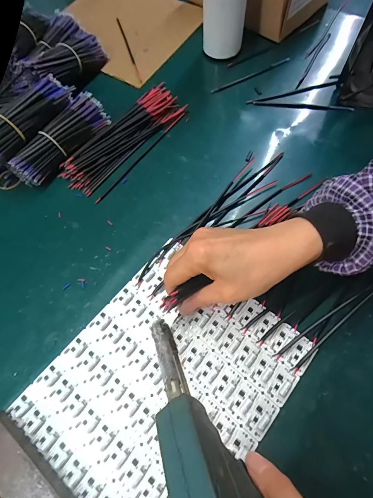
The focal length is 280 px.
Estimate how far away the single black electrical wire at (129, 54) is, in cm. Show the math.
Endpoints: (116, 17), (141, 83)
Physical size ≈ 12.4 cm
Size in pixels = √((141 - 116)² + (83 - 17)²) = 71 px
Distance = focal length × physical size / size in pixels = 280 × 12.4 / 71 = 48.9 cm
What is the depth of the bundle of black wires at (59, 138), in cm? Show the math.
Endpoints: (19, 179), (100, 102)
Physical size ≈ 15.4 cm
Size in pixels = √((100 - 19)² + (179 - 102)²) = 112 px
Distance = focal length × physical size / size in pixels = 280 × 15.4 / 112 = 38.5 cm
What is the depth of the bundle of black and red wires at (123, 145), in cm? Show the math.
Endpoints: (68, 187), (177, 96)
Physical size ≈ 20.5 cm
Size in pixels = √((177 - 68)² + (187 - 96)²) = 142 px
Distance = focal length × physical size / size in pixels = 280 × 20.5 / 142 = 40.4 cm
